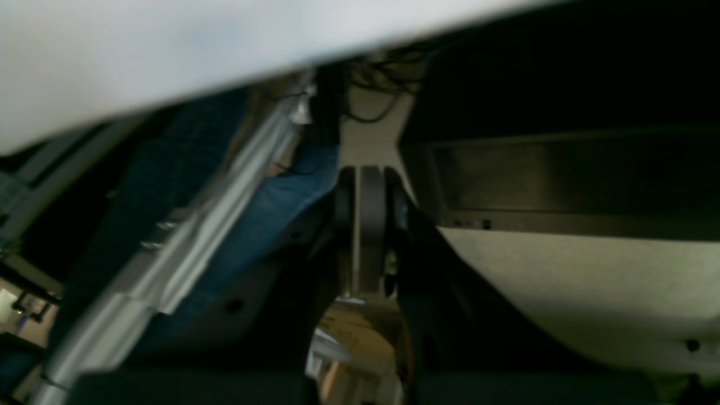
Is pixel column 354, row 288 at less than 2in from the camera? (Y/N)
N
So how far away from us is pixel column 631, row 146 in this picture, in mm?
332mm
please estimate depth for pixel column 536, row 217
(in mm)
468mm
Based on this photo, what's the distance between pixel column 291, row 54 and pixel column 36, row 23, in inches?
4.9in
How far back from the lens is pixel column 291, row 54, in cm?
9.0cm
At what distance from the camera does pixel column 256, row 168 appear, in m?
0.503m
